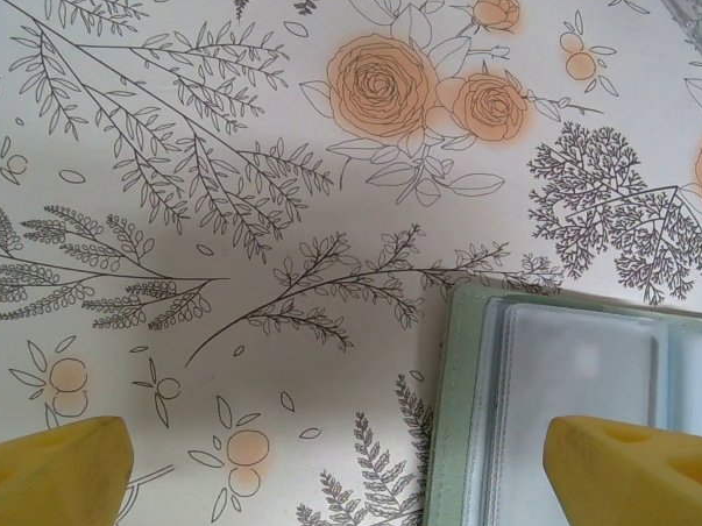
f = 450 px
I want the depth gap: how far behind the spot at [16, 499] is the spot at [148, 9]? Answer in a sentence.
In this image, the spot at [148, 9] is behind the spot at [16, 499] by roughly 9 cm.
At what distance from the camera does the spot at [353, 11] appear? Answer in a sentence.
The spot at [353, 11] appears at a camera distance of 16 cm.
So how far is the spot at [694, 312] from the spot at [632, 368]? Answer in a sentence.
The spot at [694, 312] and the spot at [632, 368] sit about 4 cm from each other.
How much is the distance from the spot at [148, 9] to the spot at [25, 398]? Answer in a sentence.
Measured in 3D, the distance from the spot at [148, 9] to the spot at [25, 398] is 13 cm.
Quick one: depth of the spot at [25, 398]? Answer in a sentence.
The spot at [25, 398] appears at a camera distance of 13 cm.
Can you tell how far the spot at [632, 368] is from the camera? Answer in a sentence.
The spot at [632, 368] lies at roughly 15 cm from the camera.
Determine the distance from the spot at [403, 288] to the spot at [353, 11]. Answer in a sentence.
The straight-line distance between the spot at [403, 288] and the spot at [353, 11] is 10 cm.
